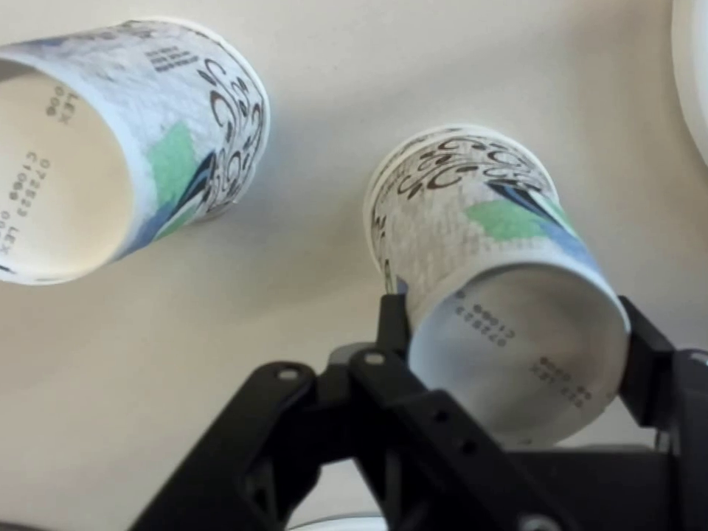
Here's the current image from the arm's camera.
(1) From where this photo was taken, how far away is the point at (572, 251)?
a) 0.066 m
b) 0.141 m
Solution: b) 0.141 m
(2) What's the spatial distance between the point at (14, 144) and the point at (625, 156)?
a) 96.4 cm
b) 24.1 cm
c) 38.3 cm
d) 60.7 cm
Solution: b) 24.1 cm
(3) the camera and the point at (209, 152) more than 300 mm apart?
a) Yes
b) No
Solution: b) No
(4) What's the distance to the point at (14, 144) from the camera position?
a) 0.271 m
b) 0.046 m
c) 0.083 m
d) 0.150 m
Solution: d) 0.150 m
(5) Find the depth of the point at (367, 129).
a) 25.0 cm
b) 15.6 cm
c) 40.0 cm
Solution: a) 25.0 cm
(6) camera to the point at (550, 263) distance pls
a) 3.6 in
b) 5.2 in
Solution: b) 5.2 in
